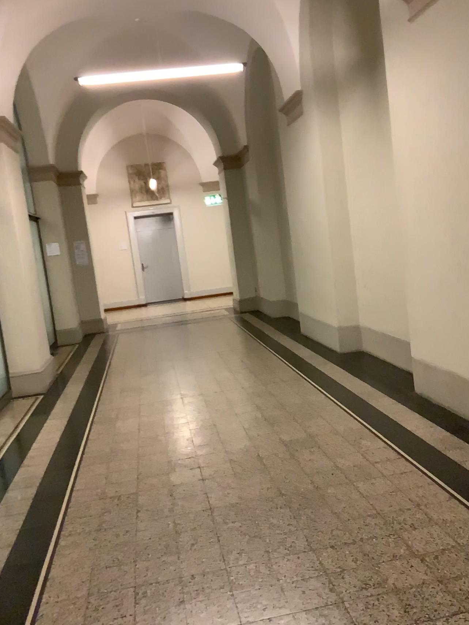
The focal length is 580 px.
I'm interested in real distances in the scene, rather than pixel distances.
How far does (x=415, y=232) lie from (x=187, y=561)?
294 cm

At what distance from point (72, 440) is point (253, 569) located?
2.39 m

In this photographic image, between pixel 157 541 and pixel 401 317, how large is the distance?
2.92m

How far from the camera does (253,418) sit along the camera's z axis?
4.65 meters

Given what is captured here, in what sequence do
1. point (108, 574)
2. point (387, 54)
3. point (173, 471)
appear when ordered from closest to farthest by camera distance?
point (108, 574), point (173, 471), point (387, 54)

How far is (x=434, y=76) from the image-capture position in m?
3.82

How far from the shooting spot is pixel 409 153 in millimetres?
4377

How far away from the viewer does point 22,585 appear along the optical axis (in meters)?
2.65

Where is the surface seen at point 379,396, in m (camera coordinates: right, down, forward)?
(1.17, 0.68, 4.75)

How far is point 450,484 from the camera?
3.12 m

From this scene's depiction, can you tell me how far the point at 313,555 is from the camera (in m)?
2.61

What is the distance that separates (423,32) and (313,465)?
2939 millimetres

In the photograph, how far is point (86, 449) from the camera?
14.2 feet

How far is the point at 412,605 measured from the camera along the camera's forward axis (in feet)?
7.24

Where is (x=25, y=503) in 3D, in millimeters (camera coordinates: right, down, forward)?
(-1247, 1143, 3520)

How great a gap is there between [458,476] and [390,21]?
10.9 feet

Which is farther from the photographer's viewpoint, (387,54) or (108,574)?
(387,54)

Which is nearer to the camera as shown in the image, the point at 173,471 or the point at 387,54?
the point at 173,471

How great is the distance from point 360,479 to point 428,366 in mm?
1490

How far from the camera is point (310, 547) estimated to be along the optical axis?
2.68 m

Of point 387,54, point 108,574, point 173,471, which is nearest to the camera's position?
point 108,574

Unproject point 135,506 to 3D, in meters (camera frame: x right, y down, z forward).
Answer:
(-0.56, 1.09, 3.32)
